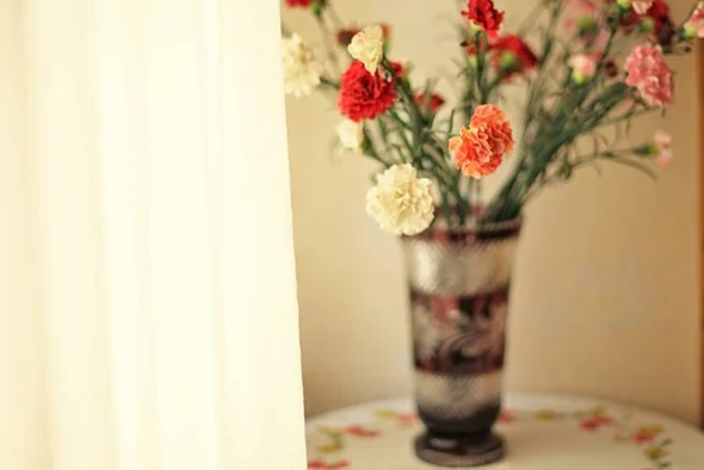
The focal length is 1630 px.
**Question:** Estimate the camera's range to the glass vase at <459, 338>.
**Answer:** 1.7 m

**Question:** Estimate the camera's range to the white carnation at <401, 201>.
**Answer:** 1.5 m

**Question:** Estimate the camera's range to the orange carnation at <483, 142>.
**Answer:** 1.5 m

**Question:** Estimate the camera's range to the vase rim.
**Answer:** 1.6 m

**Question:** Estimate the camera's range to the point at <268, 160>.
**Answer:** 1.4 m

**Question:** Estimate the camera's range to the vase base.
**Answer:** 1.7 m

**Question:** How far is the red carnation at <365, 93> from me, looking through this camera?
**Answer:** 1.5 m

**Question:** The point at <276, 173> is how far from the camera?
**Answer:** 1.4 m

